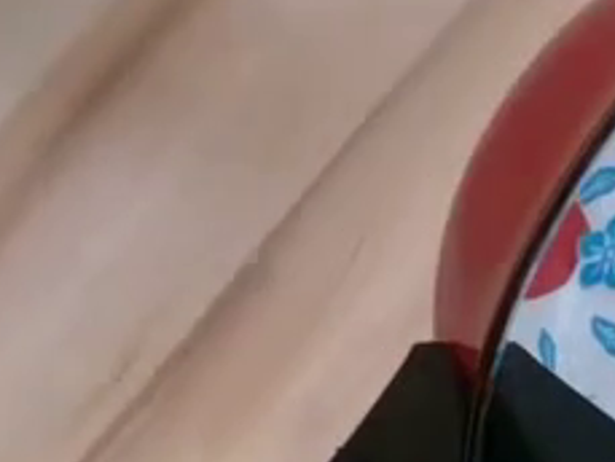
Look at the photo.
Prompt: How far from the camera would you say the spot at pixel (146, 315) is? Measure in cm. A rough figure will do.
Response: Approximately 31 cm.

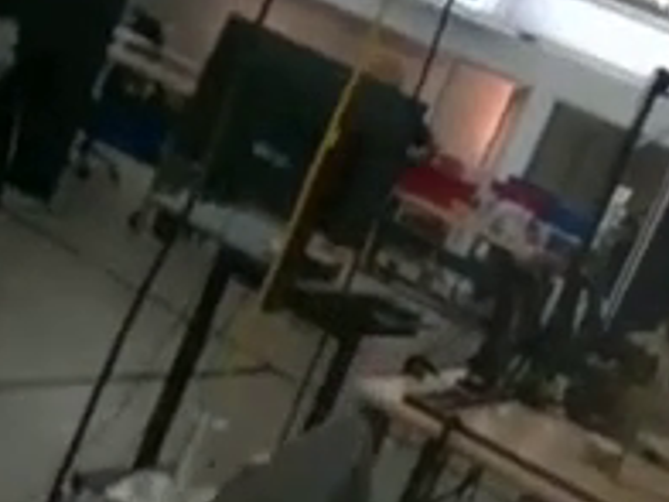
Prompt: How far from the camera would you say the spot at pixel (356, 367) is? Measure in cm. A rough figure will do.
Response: Approximately 316 cm.

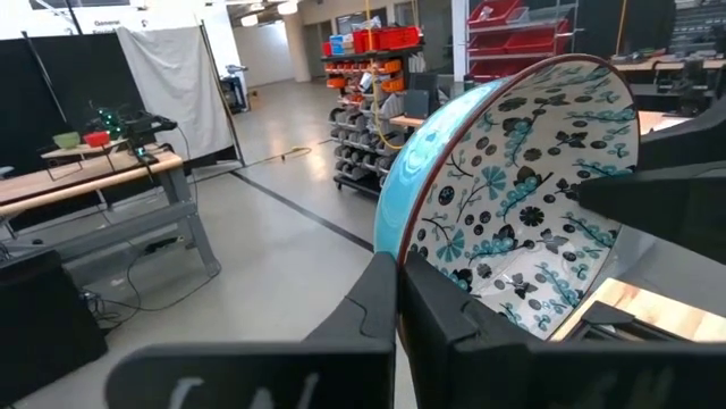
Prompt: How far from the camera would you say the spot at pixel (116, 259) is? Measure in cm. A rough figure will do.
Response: Approximately 228 cm.

